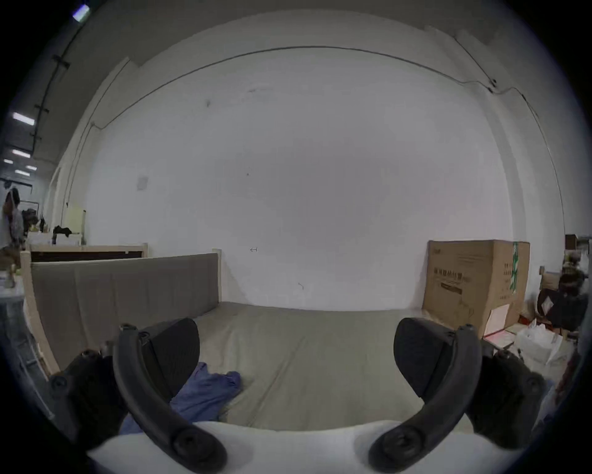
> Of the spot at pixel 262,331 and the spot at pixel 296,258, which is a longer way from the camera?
The spot at pixel 296,258
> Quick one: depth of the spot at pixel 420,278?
About 104.2 centimetres
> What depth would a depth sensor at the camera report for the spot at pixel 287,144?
About 118.1 centimetres
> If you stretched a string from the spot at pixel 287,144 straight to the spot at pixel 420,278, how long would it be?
About 138.0 centimetres
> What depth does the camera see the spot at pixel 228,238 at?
About 120.7 centimetres
